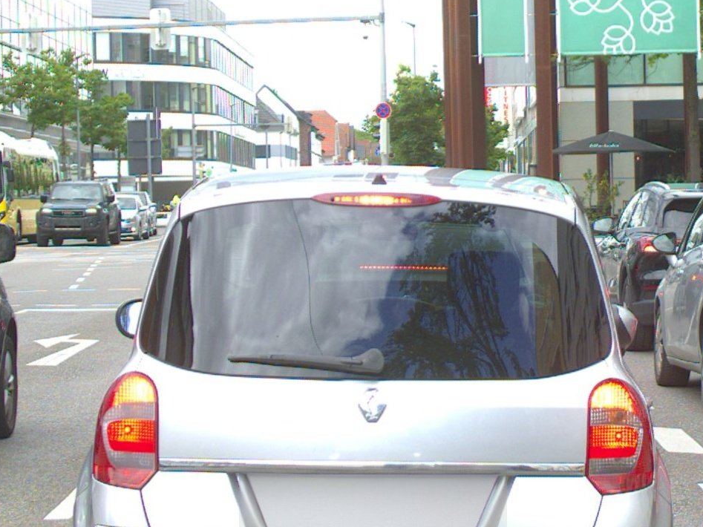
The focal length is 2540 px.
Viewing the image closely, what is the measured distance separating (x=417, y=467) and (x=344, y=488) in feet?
1.07

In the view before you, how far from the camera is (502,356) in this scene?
22.5 feet

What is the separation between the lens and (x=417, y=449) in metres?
6.81

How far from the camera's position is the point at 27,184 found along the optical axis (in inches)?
2818

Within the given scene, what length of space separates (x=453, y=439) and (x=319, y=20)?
2318 inches

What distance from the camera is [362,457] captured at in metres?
6.71

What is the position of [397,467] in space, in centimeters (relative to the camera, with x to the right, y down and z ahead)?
(13, 55, 689)

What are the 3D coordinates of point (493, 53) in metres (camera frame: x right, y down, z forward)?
(3.62, -5.32, 64.75)

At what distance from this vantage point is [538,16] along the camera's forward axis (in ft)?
212

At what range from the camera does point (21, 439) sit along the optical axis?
1486cm

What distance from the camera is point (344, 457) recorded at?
6.70m

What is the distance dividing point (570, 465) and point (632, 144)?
68.3 m

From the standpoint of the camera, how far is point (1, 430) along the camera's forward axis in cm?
1472

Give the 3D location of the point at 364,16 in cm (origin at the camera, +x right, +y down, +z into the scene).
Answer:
(31, -629, 6520)

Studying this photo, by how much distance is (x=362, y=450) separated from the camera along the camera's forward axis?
6896mm
